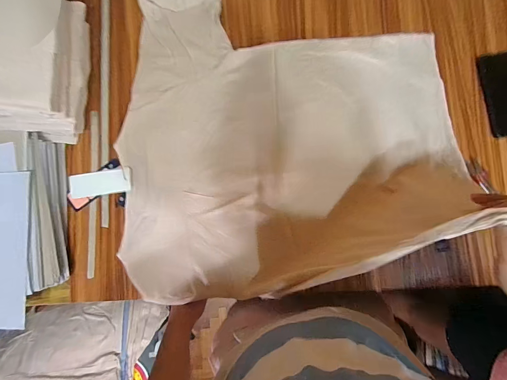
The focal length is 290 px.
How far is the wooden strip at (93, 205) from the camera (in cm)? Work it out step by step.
Opposite edges: (95, 111), (92, 278)
Real span ≈ 32.0 cm
Apparent span = sqrt((95 - 92)^2 + (278 - 111)^2) = 167 px
Distance = focal length * real span / apparent span = 290 * 32.0 / 167 = 55.6 cm
